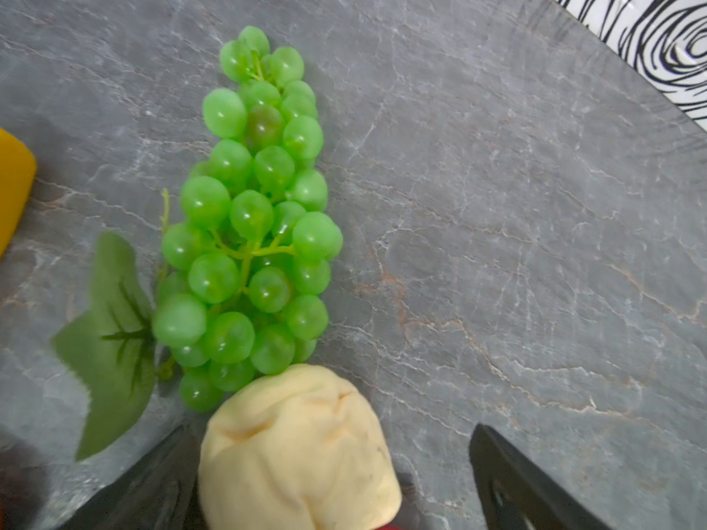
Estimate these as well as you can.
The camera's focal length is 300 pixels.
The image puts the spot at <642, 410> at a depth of 20.6 cm.
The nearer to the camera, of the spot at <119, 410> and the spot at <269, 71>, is the spot at <119, 410>.
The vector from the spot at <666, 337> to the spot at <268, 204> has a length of 28.6 cm.
